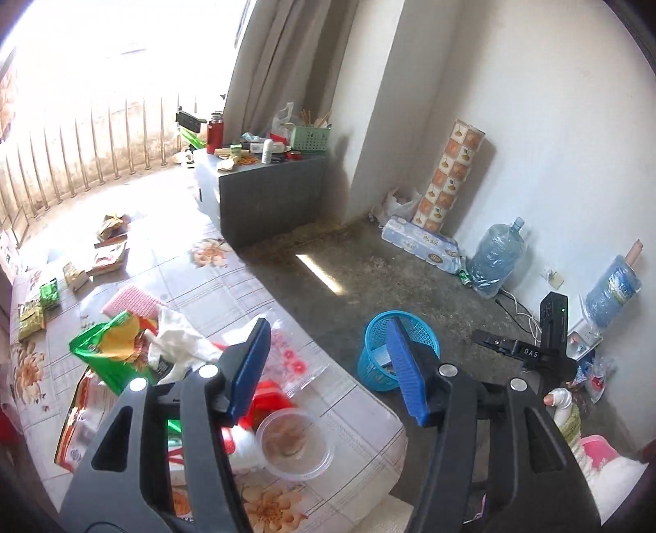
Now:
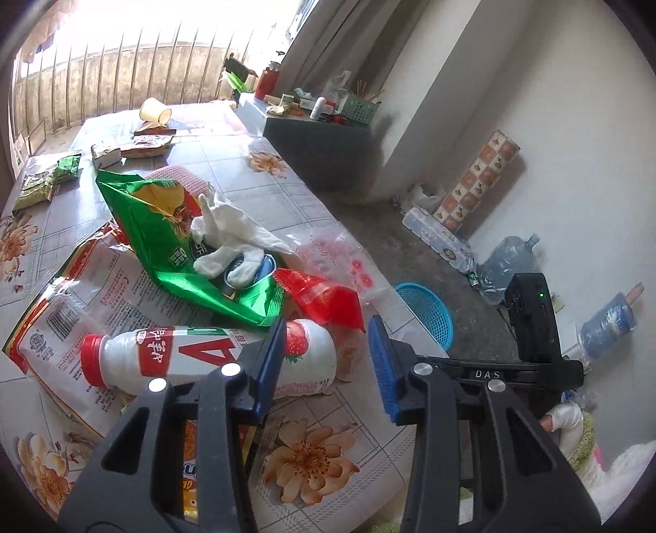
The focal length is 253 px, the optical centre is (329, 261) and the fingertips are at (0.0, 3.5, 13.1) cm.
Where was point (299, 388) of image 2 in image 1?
[240, 471]
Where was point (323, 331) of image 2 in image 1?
[247, 435]
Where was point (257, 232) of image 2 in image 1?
[198, 346]
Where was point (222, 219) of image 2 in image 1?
[171, 339]
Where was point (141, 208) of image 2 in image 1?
[105, 361]
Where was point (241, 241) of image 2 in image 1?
[189, 355]
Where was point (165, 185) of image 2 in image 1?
[121, 323]
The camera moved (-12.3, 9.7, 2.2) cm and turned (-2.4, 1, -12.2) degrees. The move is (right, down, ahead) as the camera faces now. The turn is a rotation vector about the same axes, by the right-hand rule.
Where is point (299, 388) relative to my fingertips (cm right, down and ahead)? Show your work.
Match in image 1: (240, 471)
Lens distortion: too large to triangulate
Estimated depth: about 17.1 cm
Right of the camera: about -2.3 cm
Down from the camera: about 9.5 cm
From the fingertips = (right, down, depth) - fingertips = (-2.3, 9.5, 17.1) - (0.0, 3.5, 13.1) = (-2.3, 6.0, 4.0) cm
Would closing now pinch that exact spot? no
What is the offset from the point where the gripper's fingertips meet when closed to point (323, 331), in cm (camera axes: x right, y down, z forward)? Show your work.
Match in image 1: (247, 435)
Lens distortion: too large to triangulate
Estimated depth: about 19.5 cm
Right of the camera: about -0.5 cm
Down from the camera: about 5.6 cm
From the fingertips = (right, down, depth) - fingertips = (-0.5, 5.6, 19.5) - (0.0, 3.5, 13.1) = (-0.5, 2.1, 6.4) cm
Would closing now pinch that exact spot? no
